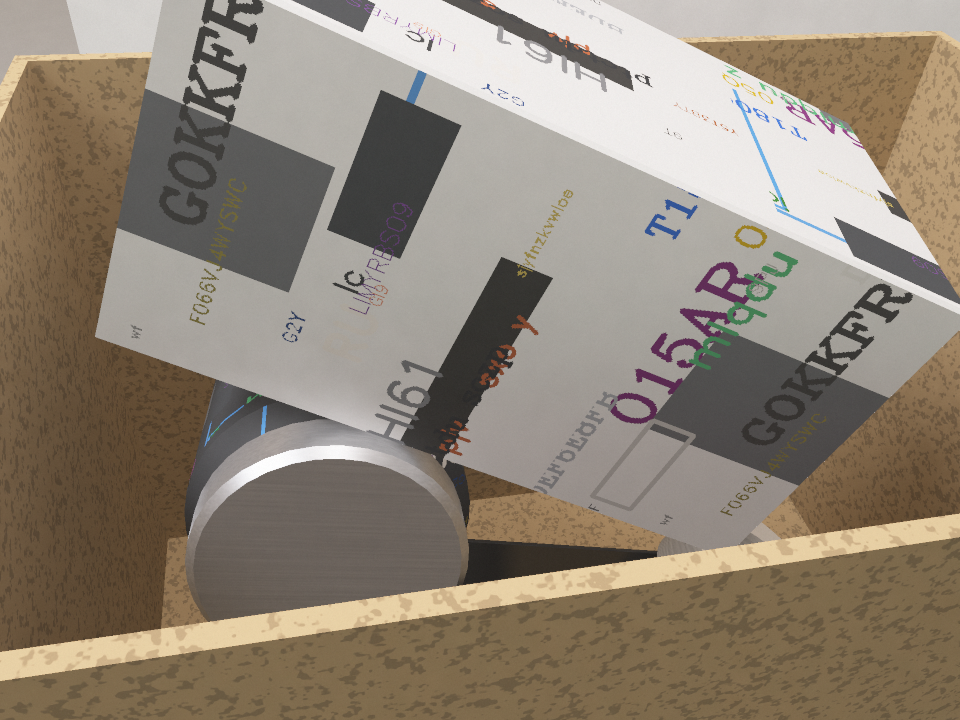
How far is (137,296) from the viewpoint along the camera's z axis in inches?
6.67

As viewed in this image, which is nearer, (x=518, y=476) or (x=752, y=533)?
(x=518, y=476)

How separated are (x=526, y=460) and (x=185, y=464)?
21.5 cm

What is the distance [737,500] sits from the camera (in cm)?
19.7

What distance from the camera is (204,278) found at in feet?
0.544

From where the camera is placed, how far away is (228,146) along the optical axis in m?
0.148

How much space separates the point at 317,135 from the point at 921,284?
0.371ft

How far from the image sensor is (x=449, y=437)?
7.44 inches

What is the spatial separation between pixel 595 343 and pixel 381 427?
5.1cm

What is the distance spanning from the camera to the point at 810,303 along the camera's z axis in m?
0.162

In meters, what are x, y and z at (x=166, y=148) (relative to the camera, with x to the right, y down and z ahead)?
(-0.054, -0.036, 0.149)

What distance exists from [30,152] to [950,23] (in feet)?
2.030

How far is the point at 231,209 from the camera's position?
0.512 ft

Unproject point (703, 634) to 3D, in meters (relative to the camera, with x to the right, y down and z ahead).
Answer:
(0.035, 0.043, 0.137)

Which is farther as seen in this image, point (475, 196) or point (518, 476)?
point (518, 476)

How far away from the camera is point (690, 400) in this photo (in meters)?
0.179

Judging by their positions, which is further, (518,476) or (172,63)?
(518,476)

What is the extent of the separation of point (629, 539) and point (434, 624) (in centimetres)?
29.5

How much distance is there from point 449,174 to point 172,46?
0.048 metres

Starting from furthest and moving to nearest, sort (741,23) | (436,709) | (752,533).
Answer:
(741,23) → (752,533) → (436,709)

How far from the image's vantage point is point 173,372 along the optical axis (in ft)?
1.077

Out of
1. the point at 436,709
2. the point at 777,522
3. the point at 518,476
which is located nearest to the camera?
the point at 436,709

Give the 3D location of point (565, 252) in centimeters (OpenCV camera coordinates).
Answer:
(1.5, -1.9, 15.8)
